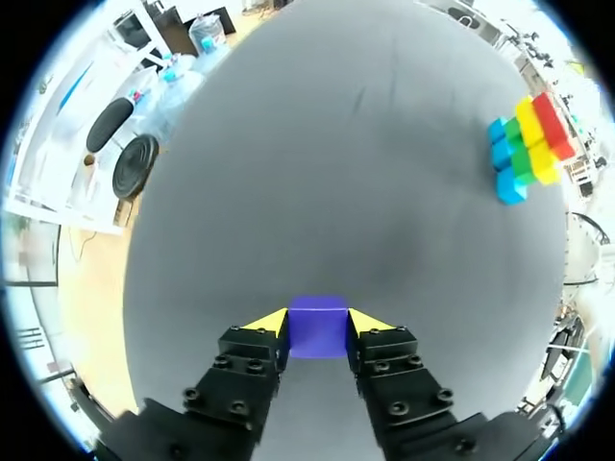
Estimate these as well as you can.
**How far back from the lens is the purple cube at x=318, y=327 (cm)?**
9.8cm

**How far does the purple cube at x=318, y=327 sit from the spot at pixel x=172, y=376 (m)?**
0.184m

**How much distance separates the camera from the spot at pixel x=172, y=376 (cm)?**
13.0cm

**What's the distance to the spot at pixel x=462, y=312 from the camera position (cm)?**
14.6cm

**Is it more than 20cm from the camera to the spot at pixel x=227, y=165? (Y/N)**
N

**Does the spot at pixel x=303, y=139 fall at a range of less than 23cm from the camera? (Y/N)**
Y

